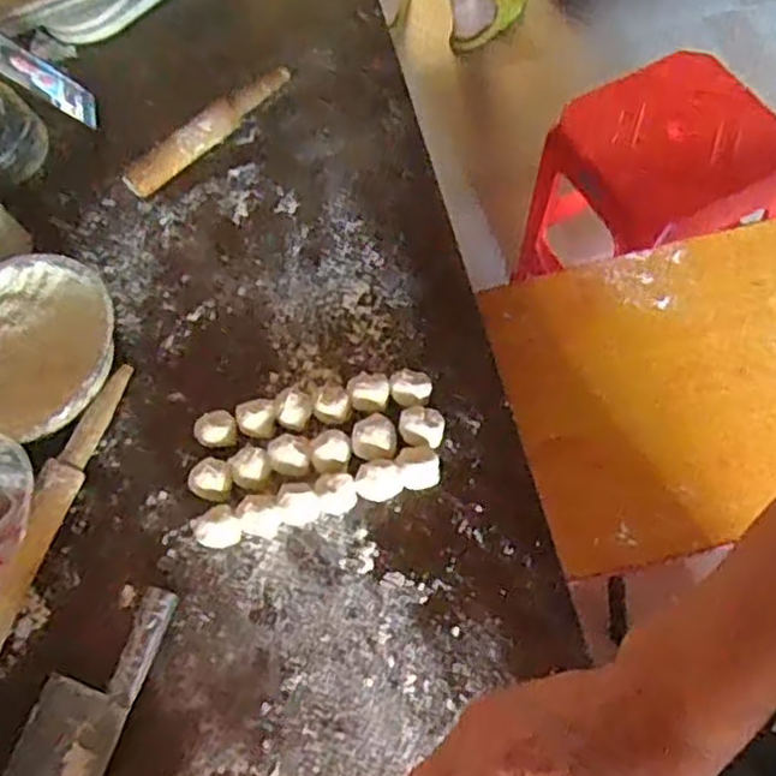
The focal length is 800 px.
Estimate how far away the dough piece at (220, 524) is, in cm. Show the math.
Edges: (193, 528), (241, 528)
Actual span ≈ 4.6 cm
Span in the image = 241 − 193 = 48 px
Distance from the camera = focal length × actual span / span in the image = 800 × 4.6 / 48 = 76.7 cm
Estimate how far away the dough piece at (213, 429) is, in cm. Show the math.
Edges: (193, 429), (237, 429)
Actual span ≈ 4.5 cm
Span in the image = 237 − 193 = 44 px
Distance from the camera = focal length × actual span / span in the image = 800 × 4.5 / 44 = 81.8 cm
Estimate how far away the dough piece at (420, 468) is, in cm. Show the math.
Edges: (394, 462), (440, 462)
Actual span ≈ 4.3 cm
Span in the image = 440 − 394 = 46 px
Distance from the camera = focal length × actual span / span in the image = 800 × 4.3 / 46 = 74.8 cm
